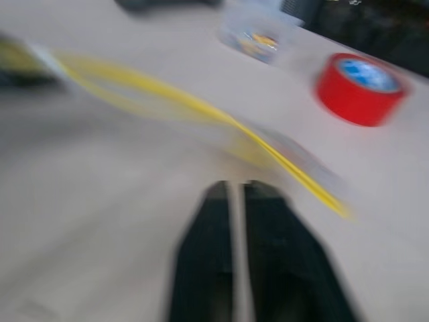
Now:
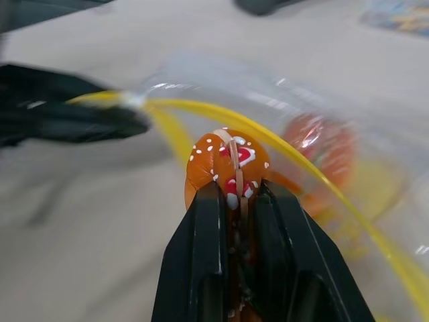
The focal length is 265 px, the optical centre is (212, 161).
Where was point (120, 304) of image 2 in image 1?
out of view
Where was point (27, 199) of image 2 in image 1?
out of view
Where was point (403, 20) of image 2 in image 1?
[249, 44]
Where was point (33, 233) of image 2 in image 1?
out of view
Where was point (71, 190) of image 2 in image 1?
out of view
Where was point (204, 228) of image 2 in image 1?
on the gripper
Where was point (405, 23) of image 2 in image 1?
[250, 47]
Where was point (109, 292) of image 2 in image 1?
out of view
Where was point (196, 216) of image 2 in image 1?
on the gripper
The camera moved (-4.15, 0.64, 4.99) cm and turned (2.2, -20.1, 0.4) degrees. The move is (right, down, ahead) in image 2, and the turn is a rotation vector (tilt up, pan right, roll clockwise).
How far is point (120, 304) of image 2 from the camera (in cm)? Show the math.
In image 1: out of view, so can't triangulate
Depth by eye ~ 12.8 cm
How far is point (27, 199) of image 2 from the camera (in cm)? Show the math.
In image 1: out of view, so can't triangulate
Depth by eye ~ 18.0 cm
